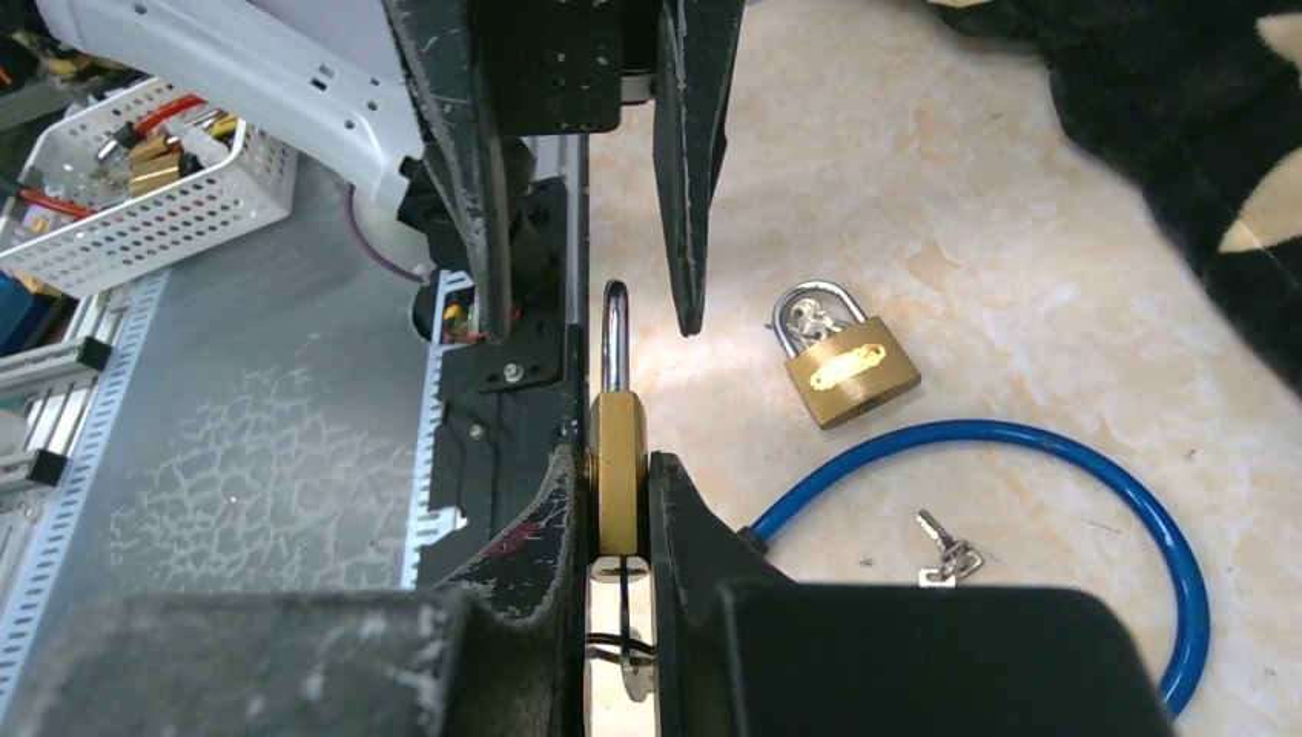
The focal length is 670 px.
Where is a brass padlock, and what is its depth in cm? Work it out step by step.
Location: (852, 372)
Edges: (788, 372), (881, 321)
Span in pixels = sqrt((881 - 788)^2 + (372 - 321)^2) = 106 px
Actual span: about 6.6 cm
Distance = focal length * actual span / span in pixels = 670 * 6.6 / 106 = 41.7 cm
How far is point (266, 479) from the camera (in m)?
0.523
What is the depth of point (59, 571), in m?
0.547
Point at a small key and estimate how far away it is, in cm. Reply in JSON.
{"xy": [960, 559], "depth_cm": 35.3}
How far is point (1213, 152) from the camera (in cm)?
35.0
